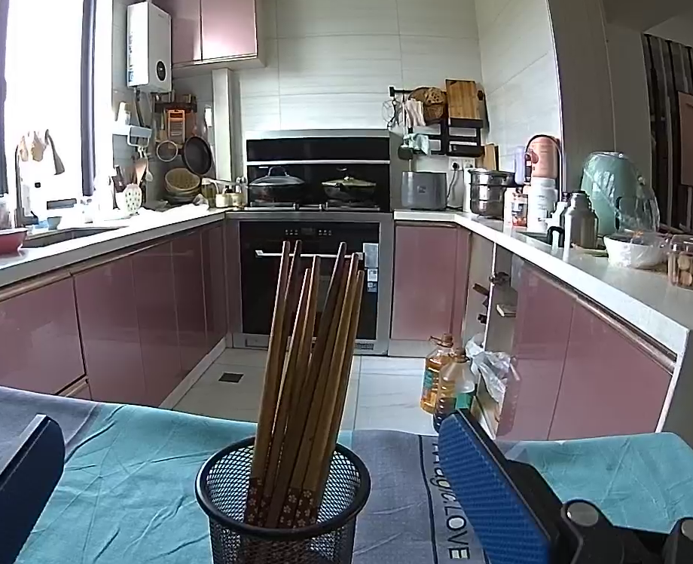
The depth of pixel column 497, row 469 is 0.1 m.
Pixel column 530, row 302 lies at roughly 1.2 m from the camera.
As the crow flies, pixel column 530, row 302 to pixel column 497, row 469 is 1.2 m.
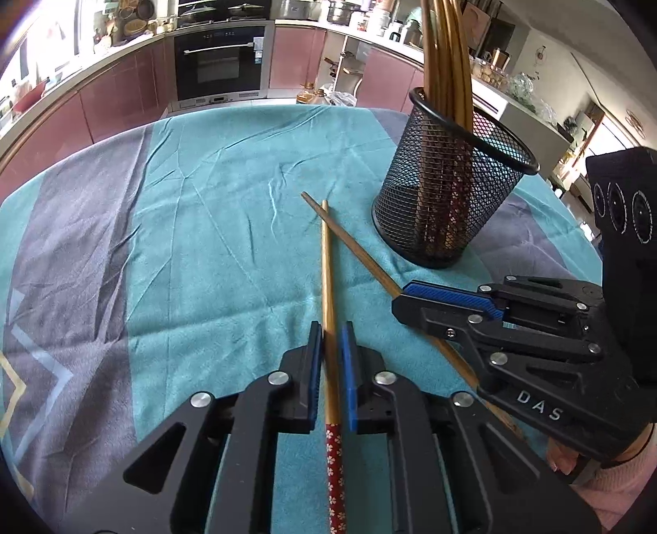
As the crow flies, pixel column 462, row 173 to pixel column 269, row 226 is 0.1 m.
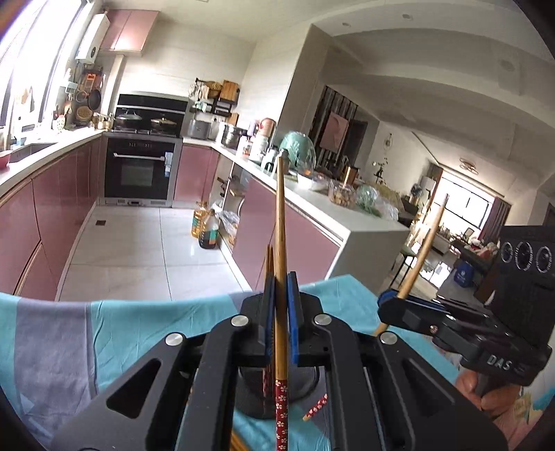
As the crow flies, pixel column 292, row 206 to pixel column 322, row 343 is 0.9 m.
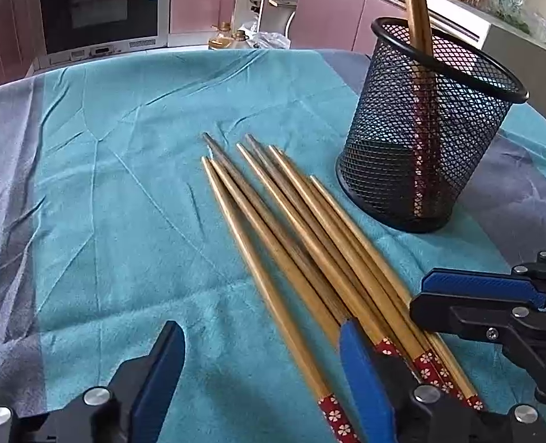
As the crow flies, pixel column 533, row 336 to pixel column 467, row 236 is 0.1 m.
